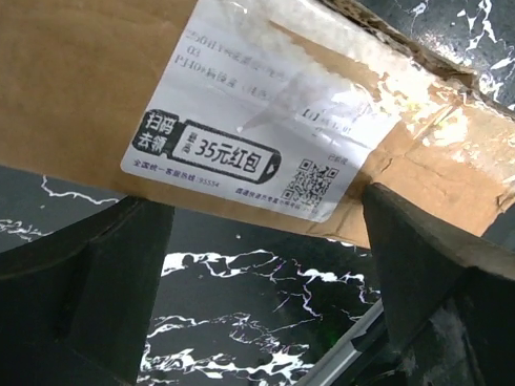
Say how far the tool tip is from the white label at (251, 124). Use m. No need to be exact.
0.04 m in a straight line.

